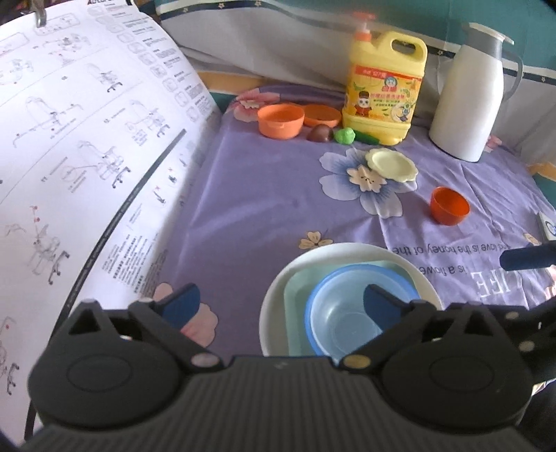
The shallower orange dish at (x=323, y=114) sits 52 centimetres from the camera.
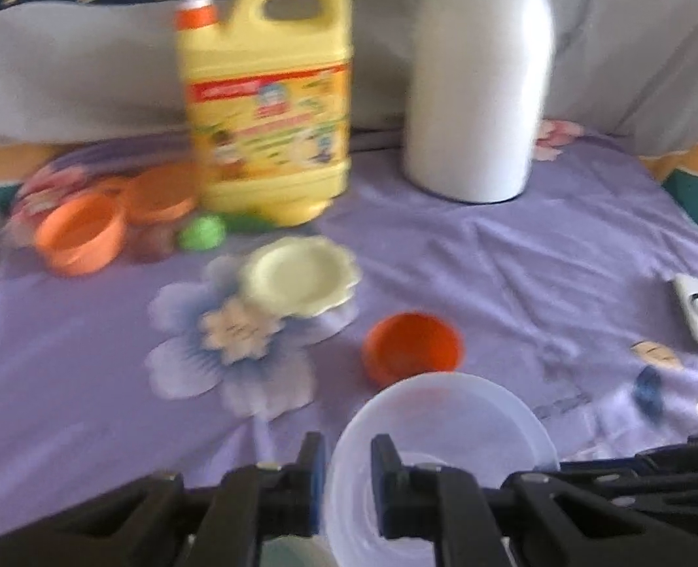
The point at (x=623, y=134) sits 66 centimetres from the camera.
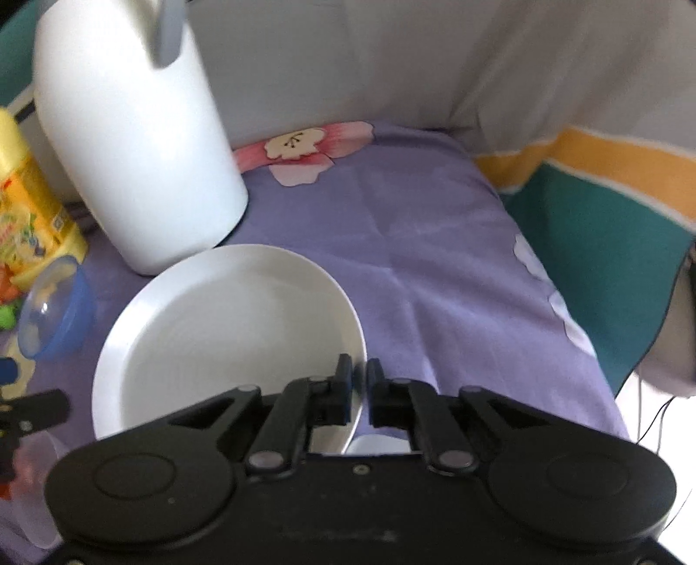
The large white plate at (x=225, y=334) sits 18 centimetres from the camera.
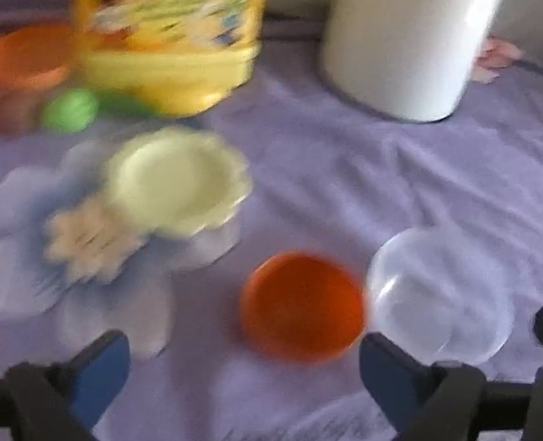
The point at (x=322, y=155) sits 38 centimetres from the camera.
